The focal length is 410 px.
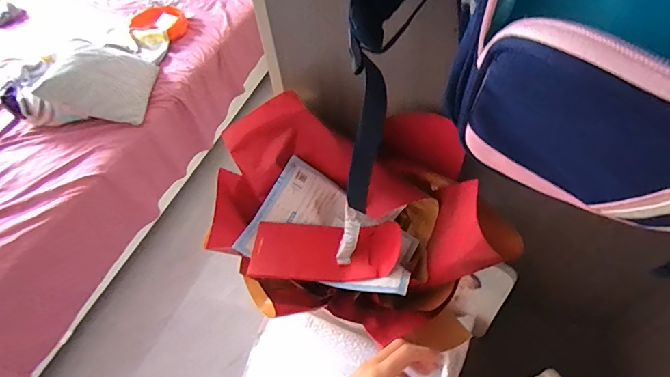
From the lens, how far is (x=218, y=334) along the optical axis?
1.59 metres

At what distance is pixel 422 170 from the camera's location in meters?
0.50

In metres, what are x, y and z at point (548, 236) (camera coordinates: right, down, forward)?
(0.335, 0.075, 0.635)

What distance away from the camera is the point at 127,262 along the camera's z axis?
5.559 feet

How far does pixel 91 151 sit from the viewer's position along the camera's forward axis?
5.073 feet

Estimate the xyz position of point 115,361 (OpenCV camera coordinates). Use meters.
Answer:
(-0.825, 0.652, 1.526)

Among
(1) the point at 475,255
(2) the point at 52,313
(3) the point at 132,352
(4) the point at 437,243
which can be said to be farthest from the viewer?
(3) the point at 132,352

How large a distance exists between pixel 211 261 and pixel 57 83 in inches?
35.27

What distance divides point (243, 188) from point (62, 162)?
1262 millimetres

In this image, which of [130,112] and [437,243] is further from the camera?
[130,112]

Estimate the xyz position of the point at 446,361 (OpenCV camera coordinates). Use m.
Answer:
(0.181, 0.283, 0.661)

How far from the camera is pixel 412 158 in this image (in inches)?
19.31

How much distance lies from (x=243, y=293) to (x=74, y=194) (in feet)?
2.36

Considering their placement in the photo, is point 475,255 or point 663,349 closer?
point 475,255

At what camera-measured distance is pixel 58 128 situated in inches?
64.36

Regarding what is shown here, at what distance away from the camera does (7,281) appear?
1234mm

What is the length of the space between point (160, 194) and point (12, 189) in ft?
1.66

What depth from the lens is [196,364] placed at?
155.0 centimetres

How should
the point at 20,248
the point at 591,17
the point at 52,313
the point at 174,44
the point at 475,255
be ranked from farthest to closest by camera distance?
the point at 174,44, the point at 52,313, the point at 20,248, the point at 475,255, the point at 591,17

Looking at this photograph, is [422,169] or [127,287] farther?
[127,287]

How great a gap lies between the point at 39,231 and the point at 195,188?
762 millimetres

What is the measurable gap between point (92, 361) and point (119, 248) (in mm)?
420

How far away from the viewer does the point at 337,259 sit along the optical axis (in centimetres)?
57.7
